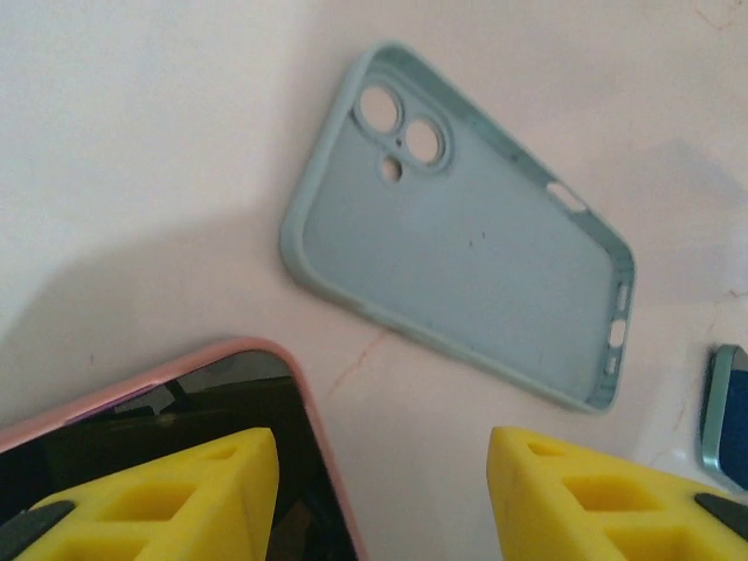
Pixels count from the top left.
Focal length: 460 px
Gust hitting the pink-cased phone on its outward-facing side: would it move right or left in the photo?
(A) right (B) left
A

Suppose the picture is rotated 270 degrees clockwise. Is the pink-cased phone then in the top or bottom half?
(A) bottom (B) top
A

